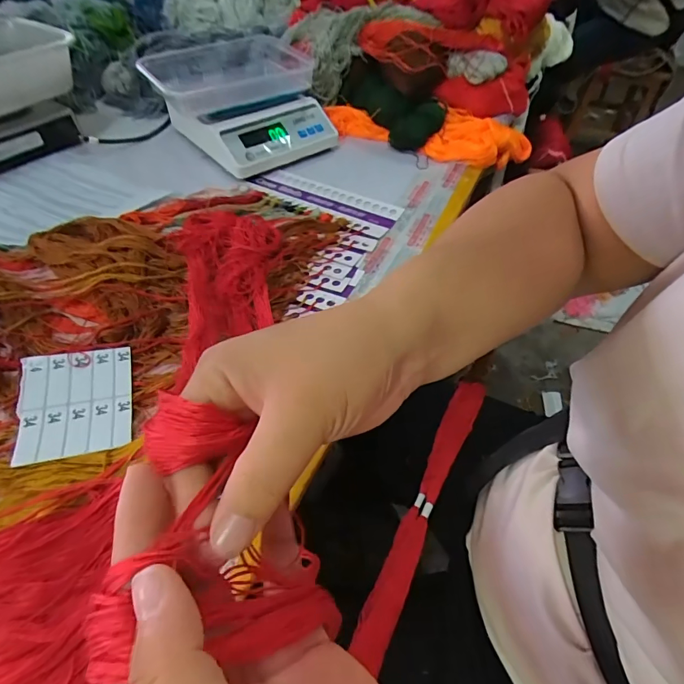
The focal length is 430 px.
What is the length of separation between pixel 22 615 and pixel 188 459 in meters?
0.204

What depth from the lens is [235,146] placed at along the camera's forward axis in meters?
0.628

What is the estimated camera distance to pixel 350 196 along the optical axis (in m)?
0.620

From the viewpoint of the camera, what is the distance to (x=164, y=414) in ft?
0.540

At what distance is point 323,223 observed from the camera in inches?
22.16

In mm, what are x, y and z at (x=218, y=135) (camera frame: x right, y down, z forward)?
(-182, -304, 629)

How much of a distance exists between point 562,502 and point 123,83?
0.965 m

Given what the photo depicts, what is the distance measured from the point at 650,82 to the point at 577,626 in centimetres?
201.4

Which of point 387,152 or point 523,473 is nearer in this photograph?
point 523,473

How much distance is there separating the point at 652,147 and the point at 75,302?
1.546ft

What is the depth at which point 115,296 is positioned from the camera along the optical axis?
0.412 meters

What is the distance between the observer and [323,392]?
0.529 feet

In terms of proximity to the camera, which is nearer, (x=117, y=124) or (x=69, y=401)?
(x=69, y=401)

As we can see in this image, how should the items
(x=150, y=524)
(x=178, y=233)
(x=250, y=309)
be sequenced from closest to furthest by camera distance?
(x=150, y=524), (x=250, y=309), (x=178, y=233)

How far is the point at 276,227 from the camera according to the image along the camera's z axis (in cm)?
51.7

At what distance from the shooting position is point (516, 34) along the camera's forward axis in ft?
2.236

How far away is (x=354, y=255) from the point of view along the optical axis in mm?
534

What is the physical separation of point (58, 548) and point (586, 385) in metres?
0.374

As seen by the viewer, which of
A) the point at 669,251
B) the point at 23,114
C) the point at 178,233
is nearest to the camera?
the point at 669,251

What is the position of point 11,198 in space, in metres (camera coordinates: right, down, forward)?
(-0.462, -0.200, 0.598)

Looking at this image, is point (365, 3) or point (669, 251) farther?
point (365, 3)

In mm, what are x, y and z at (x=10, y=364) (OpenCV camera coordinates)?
(-281, 19, 363)

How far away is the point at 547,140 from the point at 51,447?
133.1 centimetres
